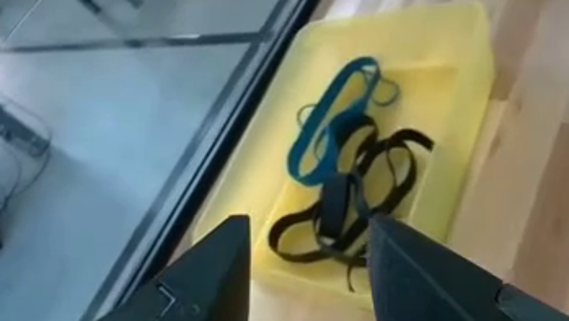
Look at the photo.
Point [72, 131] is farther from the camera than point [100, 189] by fifty-five centimetres.
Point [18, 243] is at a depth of two hundred seventy-three centimetres.
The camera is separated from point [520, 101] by forty-two centimetres.
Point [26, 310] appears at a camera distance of two hundred thirty-five centimetres.
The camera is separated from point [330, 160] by forty-seven centimetres.
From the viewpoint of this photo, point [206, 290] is seven centimetres away.
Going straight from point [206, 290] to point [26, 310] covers two hundred sixty-four centimetres.
